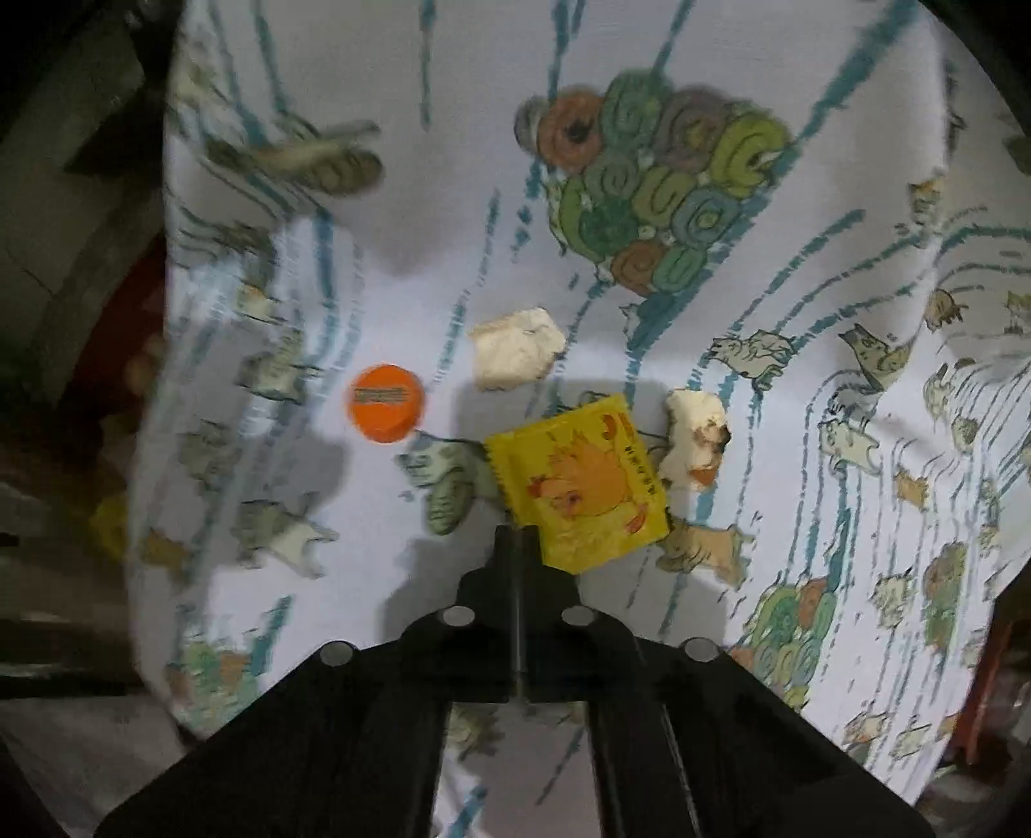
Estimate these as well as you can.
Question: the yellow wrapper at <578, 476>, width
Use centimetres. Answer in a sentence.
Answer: From the image, the width of the yellow wrapper at <578, 476> is estimated at 4.7 cm.

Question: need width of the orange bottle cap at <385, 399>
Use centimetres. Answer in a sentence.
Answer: The real-world width of the orange bottle cap at <385, 399> is close to 2.7 cm.

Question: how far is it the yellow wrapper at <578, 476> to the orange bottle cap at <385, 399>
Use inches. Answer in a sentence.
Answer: As the crow flies, the yellow wrapper at <578, 476> to the orange bottle cap at <385, 399> is 2.8 in.

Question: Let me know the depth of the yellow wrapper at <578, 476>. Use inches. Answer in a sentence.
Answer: In this image, the depth of the yellow wrapper at <578, 476> is roughly 4.8 in.

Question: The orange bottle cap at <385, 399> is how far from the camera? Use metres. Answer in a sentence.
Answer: The orange bottle cap at <385, 399> appears at a camera distance of 0.134 m.

